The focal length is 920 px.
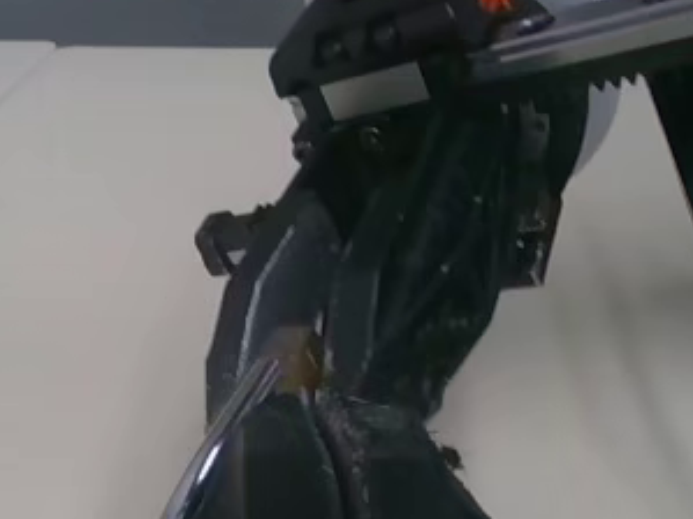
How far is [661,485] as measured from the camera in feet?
0.905

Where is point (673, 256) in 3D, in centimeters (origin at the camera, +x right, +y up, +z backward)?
(12.8, 0.1, -37.7)

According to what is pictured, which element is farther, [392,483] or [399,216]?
[399,216]

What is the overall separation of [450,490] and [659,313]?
29.1cm

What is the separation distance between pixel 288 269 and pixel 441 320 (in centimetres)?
2.3

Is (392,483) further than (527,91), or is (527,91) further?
(527,91)

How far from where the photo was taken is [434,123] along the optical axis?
153 millimetres

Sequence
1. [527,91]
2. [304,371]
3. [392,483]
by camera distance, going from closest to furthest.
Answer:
[392,483]
[304,371]
[527,91]

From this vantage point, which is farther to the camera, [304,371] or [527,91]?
[527,91]

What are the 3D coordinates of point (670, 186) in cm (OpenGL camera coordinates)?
(14.2, 3.1, -42.5)

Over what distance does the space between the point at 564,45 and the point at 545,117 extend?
0.051 feet

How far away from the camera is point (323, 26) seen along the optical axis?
16.5 cm

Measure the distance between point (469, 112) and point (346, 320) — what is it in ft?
0.183

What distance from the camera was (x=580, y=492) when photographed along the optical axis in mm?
272

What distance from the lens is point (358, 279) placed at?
0.395 ft

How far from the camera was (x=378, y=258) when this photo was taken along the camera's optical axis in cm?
12.3

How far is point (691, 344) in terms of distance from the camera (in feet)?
1.086

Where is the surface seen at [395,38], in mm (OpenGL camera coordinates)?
(8, 36, -155)

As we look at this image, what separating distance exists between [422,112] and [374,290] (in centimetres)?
4.9

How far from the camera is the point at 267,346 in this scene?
0.117 metres

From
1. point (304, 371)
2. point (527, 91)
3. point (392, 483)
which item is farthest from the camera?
point (527, 91)

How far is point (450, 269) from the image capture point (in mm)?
131

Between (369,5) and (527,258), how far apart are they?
0.168 ft
